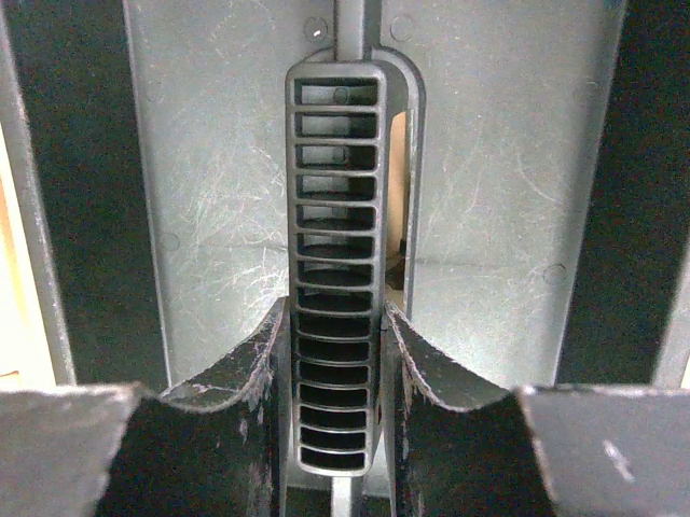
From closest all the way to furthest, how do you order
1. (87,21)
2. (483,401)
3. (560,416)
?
1. (560,416)
2. (483,401)
3. (87,21)

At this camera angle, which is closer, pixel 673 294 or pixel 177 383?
pixel 673 294

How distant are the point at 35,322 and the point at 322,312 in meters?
0.104

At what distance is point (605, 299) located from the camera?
0.479 feet

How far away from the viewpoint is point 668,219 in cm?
12.2

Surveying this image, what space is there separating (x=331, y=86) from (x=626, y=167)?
0.331 feet

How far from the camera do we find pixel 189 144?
16.6 centimetres

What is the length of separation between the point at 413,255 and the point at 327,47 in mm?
82

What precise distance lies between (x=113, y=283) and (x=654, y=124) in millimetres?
193

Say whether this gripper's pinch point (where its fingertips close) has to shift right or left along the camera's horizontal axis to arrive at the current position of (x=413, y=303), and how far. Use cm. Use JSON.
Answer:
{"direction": "right", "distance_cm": 3.1}

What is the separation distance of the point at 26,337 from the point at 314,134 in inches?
4.86

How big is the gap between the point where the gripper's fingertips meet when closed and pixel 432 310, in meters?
0.045

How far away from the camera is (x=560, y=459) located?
3.1 cm

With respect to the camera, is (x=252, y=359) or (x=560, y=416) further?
(x=252, y=359)

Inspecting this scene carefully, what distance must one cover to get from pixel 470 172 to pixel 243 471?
0.423 feet

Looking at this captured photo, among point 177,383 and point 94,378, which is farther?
point 177,383

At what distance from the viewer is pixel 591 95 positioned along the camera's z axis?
0.143 metres

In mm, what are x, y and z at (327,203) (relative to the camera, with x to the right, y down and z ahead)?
(-4, -15, 112)

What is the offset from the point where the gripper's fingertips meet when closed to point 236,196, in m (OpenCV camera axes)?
(-0.041, -0.043, 0.020)

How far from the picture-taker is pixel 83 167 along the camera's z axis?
0.146 m

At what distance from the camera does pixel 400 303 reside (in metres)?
0.162

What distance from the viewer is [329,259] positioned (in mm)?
116

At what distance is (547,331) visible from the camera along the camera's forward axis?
16.9 centimetres

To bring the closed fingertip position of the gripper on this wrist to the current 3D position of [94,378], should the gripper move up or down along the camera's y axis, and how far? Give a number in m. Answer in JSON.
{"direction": "down", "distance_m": 0.027}

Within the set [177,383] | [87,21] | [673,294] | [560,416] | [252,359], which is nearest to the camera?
[560,416]

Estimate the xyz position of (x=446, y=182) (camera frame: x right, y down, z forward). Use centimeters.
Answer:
(3.9, -2.9, 15.8)

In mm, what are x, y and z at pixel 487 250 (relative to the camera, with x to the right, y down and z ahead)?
(56, -4, 163)
